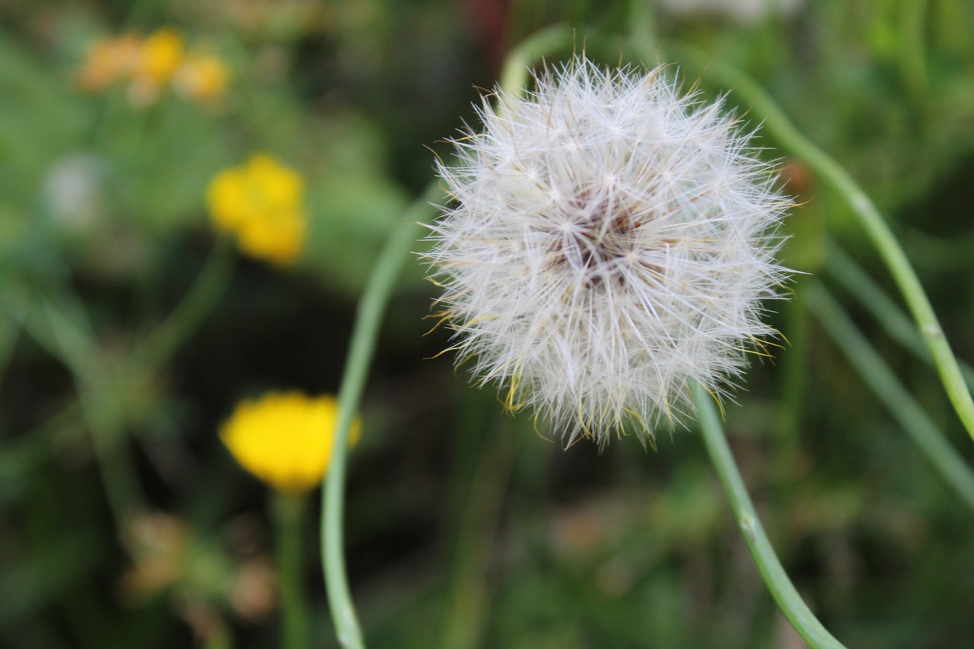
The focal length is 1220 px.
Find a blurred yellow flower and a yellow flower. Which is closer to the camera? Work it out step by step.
Blurred yellow flower: at (153, 68), depth ≈ 21.7 cm
Yellow flower: at (284, 438), depth ≈ 19.5 cm
Comparison: 19.5 < 21.7
Closer to the camera: yellow flower
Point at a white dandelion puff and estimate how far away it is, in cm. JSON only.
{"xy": [607, 249], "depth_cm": 14.9}
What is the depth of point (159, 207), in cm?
24.5
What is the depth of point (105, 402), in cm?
22.8
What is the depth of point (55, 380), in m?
0.26
